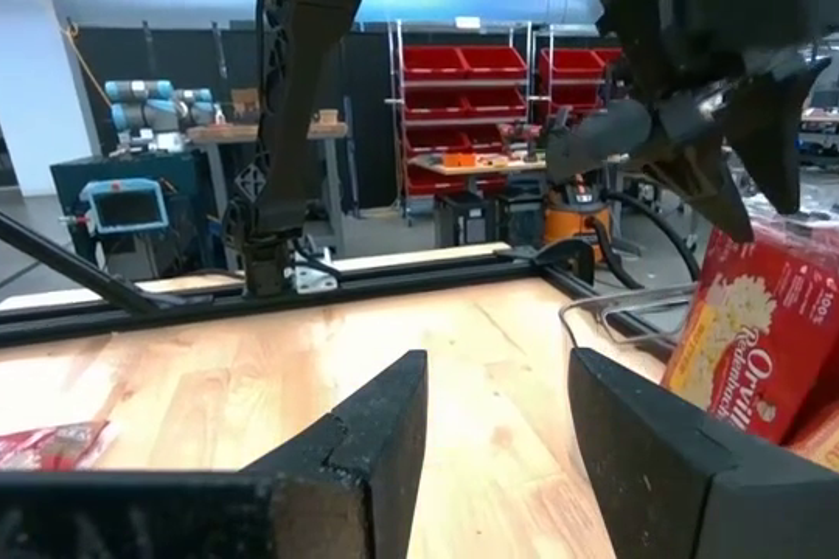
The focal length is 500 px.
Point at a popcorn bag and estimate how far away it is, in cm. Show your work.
Pixel: (776, 297)
Edges: (699, 289), (827, 356)
Apparent size = √((827 - 699)² + (356 - 289)²) = 144 px
Actual size ≈ 8.6 cm
Distance = focal length · actual size / apparent size = 500 · 8.6 / 144 = 29.9 cm
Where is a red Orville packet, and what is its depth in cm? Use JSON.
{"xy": [64, 447], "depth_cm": 35.7}
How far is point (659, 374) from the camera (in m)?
0.455
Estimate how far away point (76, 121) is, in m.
4.178
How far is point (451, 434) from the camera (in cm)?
38.4
